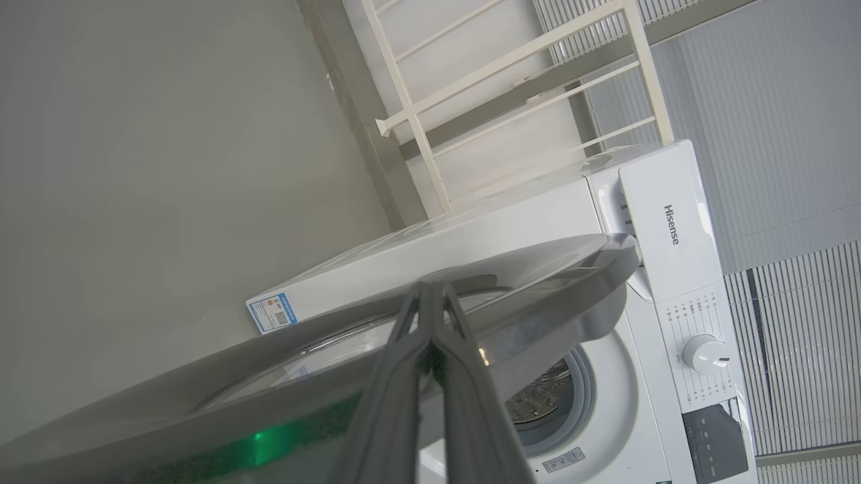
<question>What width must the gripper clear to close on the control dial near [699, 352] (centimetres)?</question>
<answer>6.2 cm, roughly.</answer>
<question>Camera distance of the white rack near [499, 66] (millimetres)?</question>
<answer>Approximately 1095 mm.</answer>
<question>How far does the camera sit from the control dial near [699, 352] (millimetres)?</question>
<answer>439 mm.</answer>
